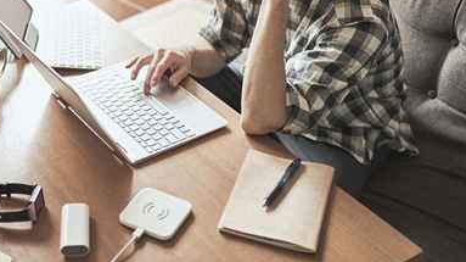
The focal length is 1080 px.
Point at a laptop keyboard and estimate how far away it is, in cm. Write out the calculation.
Pixel: (134, 110)
Edges: (84, 77), (181, 140)
Size in pixels = √((181 − 84)² + (140 − 77)²) = 116 px
Real size ≈ 20.1 cm
Depth = focal length × real size / size in pixels = 1080 × 20.1 / 116 = 187.1 cm
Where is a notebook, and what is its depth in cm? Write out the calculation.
Pixel: (287, 208)
Edges: (228, 202), (327, 204)
Size in pixels = √((327 − 228)² + (204 − 202)²) = 99 px
Real size ≈ 15.1 cm
Depth = focal length × real size / size in pixels = 1080 × 15.1 / 99 = 164.7 cm
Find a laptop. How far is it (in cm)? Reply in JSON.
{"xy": [127, 107], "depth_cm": 188.1}
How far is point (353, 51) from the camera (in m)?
1.824
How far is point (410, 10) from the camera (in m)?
1.995
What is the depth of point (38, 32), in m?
2.109
